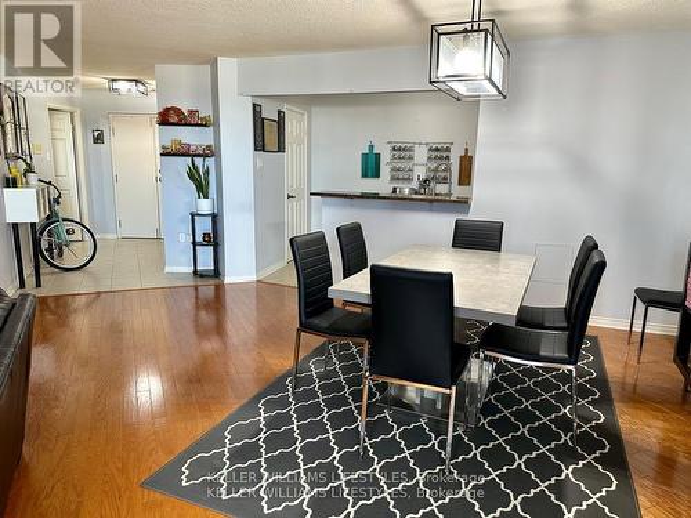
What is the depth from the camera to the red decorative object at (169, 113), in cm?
519.1
